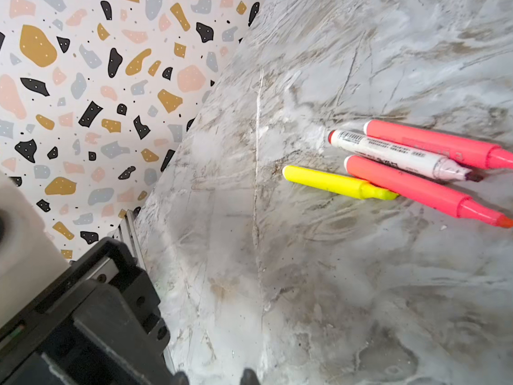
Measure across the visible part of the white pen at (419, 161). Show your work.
Actual size ≈ 12.3 cm
Edge pixels: (328, 136), (481, 179)
Size in pixels = √((481 − 328)² + (179 − 136)²) = 159 px
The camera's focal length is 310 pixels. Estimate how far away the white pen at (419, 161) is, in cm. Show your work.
Depth = focal length × actual size / size in pixels = 310 × 12.3 / 159 = 24.0 cm
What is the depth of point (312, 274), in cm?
26.4
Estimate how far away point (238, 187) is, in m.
0.406
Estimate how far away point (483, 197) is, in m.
0.190
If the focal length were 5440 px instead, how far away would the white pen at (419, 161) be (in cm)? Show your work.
Depth = focal length × actual size / size in pixels = 5440 × 12.3 / 159 = 420.8 cm
